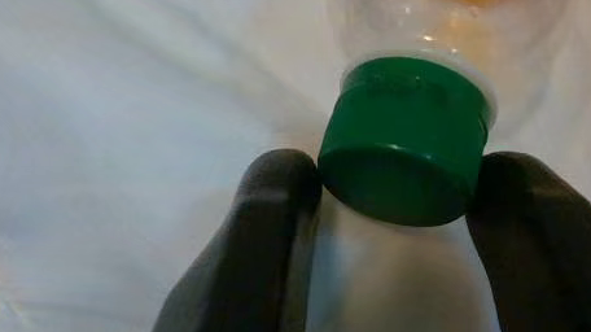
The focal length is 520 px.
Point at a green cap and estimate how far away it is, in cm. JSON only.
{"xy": [399, 151], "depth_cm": 8.8}
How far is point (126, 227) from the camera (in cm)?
11.0
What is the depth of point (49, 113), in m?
0.12
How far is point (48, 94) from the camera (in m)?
0.13
